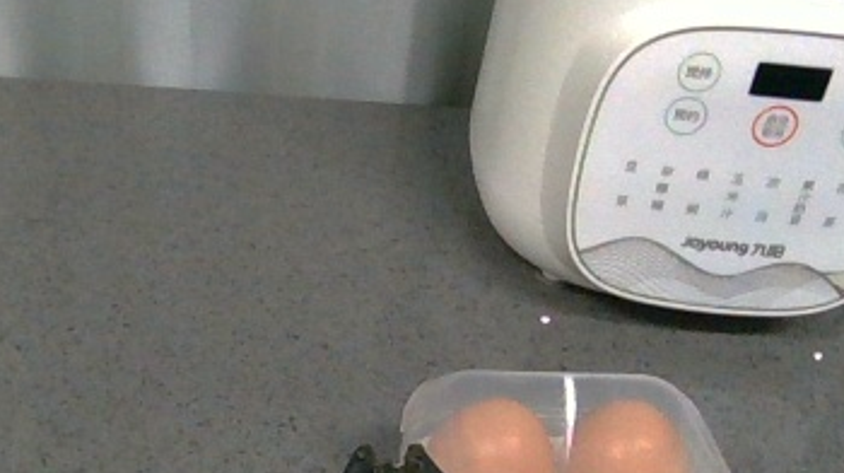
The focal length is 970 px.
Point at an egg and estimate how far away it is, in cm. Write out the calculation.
Position in the image: (630, 469)
Edges: (565, 468), (688, 468)
Size in the image = 688 - 565 = 123 px
Real size ~ 3.7 cm
Depth = focal length * real size / size in the image = 970 * 3.7 / 123 = 29.2 cm
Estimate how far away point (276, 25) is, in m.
0.661
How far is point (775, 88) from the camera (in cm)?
38.1
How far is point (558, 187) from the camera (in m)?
0.423
